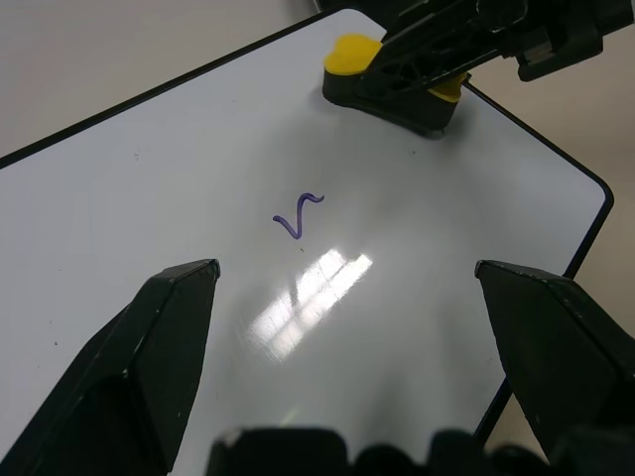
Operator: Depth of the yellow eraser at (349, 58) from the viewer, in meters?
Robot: Around 0.182 m.
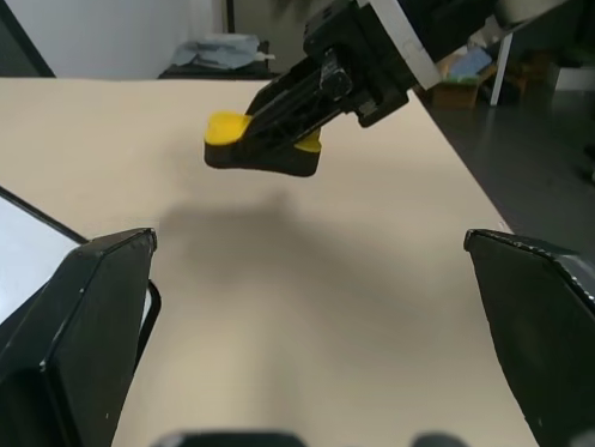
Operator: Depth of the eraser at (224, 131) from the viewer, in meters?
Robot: Around 0.244 m.
